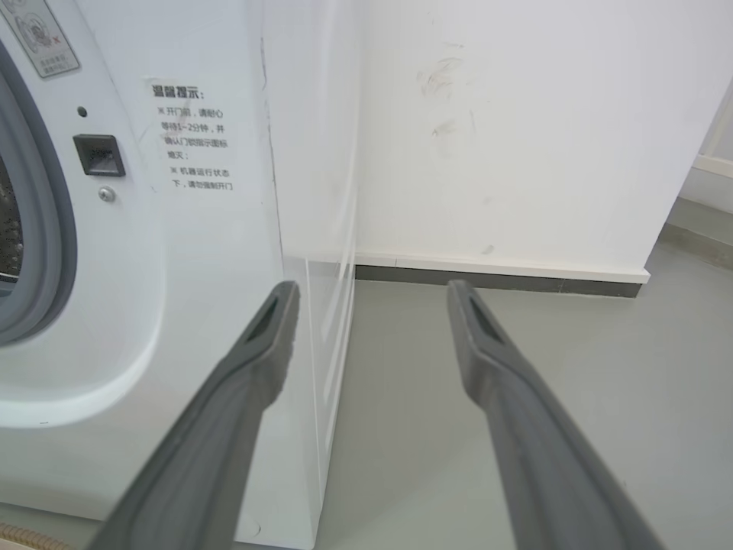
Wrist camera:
Point (x=517, y=124) is how far from the camera?
Roughly 73 centimetres from the viewpoint.
Estimate the distance between the camera and point (x=269, y=221).
That's 20 centimetres.
Determine whether point (x=468, y=327) is positioned at a distance of less than 20 centimetres from the camera. Reply YES or NO.
YES.
Compared with point (x=37, y=343), is point (x=163, y=170) farther from the camera? Reply YES or NO.
NO.
is point (x=328, y=341) more distant from the lens than point (x=309, y=374)
Reply YES or NO.
YES.
